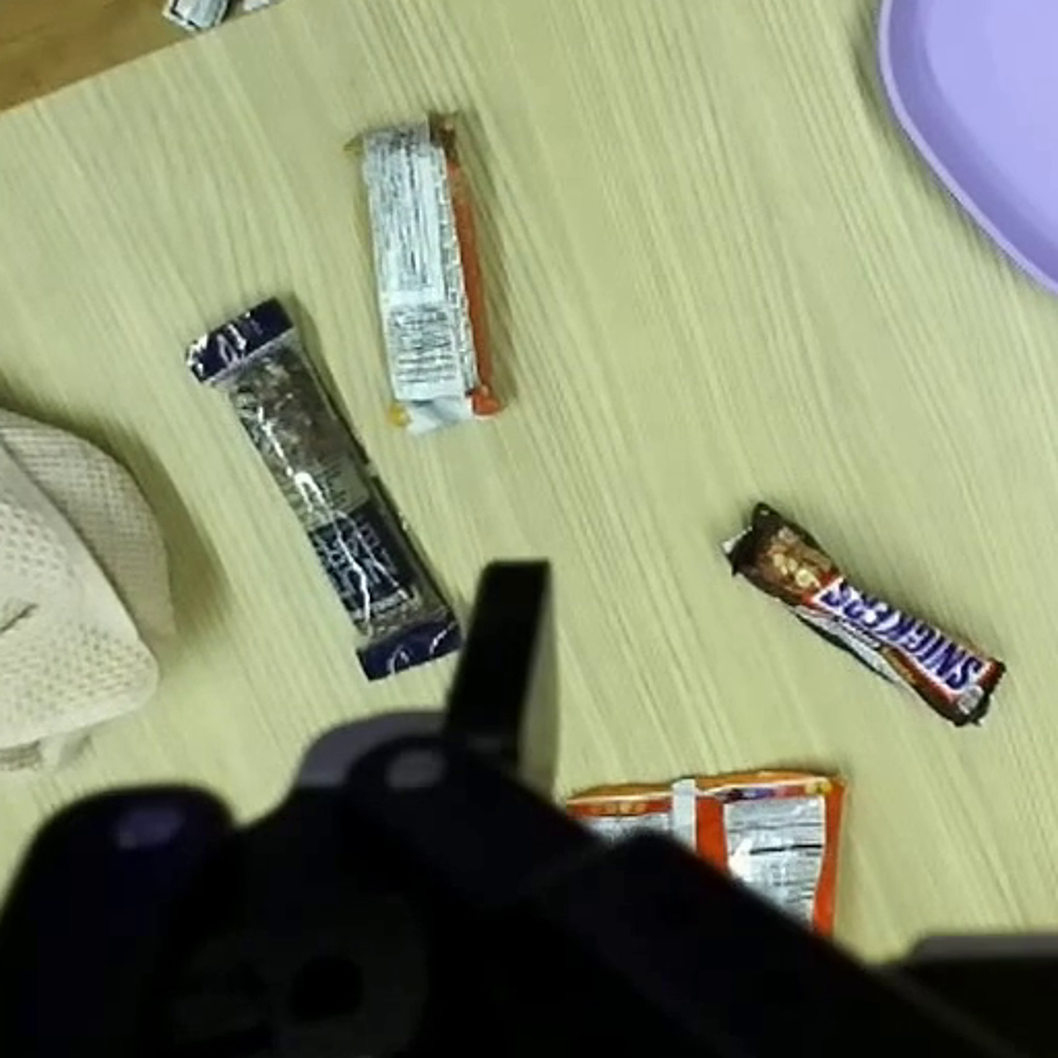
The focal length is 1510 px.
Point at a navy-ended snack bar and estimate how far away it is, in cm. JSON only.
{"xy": [325, 488], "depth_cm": 62.4}
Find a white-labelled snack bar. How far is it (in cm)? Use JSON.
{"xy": [420, 269], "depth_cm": 59.2}
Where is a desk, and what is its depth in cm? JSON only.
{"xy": [687, 228], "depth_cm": 60.9}
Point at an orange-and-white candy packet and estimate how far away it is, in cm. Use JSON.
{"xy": [780, 837], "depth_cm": 64.2}
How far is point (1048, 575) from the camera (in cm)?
63.6
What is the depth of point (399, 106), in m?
0.603
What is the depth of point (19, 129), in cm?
61.3
